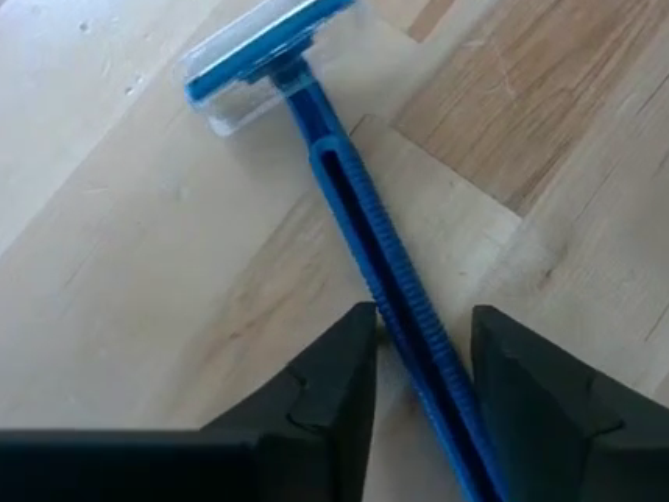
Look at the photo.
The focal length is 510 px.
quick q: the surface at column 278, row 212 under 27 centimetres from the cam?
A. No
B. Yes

B. Yes

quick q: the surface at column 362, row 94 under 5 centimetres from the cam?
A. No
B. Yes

A. No

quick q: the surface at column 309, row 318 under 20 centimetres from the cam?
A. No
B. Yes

B. Yes

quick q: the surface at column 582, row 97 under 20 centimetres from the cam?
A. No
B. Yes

B. Yes

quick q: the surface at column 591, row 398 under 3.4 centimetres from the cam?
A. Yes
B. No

B. No

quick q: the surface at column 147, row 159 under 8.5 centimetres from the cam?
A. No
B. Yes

A. No

